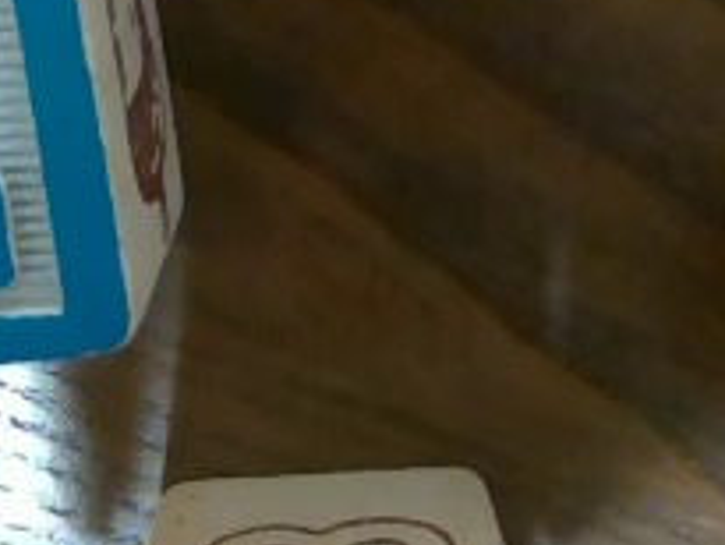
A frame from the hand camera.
Relative to the camera, the point at (x=93, y=295) sits at a depth of 6.6 cm.
Relative to the camera, the point at (x=93, y=44) sits at a depth of 6.2 cm.
Relative to the camera, the point at (x=606, y=37) sits at a depth of 9.4 cm.
Relative to the camera, the point at (x=454, y=532) sits at a depth of 9.5 cm.
Relative to the camera, the point at (x=648, y=37) sits at a depth of 9.4 cm.
Relative to the camera, the point at (x=302, y=44) sits at a depth of 9.2 cm.
From where the picture was taken, the point at (x=139, y=408) is about 10.2 cm away.
